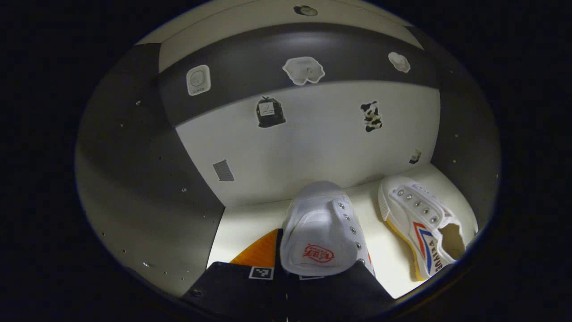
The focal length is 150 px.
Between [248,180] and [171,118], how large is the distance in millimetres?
169

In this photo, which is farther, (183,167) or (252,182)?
(252,182)

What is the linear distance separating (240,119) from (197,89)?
7.7 centimetres

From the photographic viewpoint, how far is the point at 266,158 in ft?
0.659

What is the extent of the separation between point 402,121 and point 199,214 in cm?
36.8

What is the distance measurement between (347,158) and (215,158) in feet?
0.663

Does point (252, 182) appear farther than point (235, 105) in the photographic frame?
Yes

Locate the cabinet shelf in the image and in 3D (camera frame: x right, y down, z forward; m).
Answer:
(250, 223), at (-0.061, 0.121, 0.223)

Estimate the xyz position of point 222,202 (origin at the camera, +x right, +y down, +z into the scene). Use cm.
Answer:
(-12.6, 9.1, 25.5)

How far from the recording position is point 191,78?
0.401 feet

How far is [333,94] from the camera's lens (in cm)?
15.0

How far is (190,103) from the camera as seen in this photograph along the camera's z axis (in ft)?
0.473

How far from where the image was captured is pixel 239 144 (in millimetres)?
186

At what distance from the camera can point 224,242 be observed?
18.9 centimetres

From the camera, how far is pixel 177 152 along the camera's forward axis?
0.538ft

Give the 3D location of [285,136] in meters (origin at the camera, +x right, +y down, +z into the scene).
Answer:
(0.000, -0.038, 0.182)

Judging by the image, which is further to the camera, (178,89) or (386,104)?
(386,104)

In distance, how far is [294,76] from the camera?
136 millimetres
